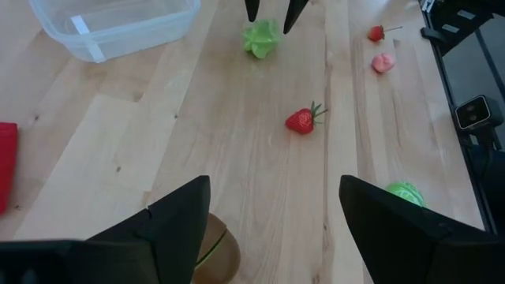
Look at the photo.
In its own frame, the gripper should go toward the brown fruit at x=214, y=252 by 2 inches left and 4 inches down.
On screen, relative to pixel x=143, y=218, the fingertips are higher.
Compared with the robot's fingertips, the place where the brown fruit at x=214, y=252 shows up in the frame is lower.
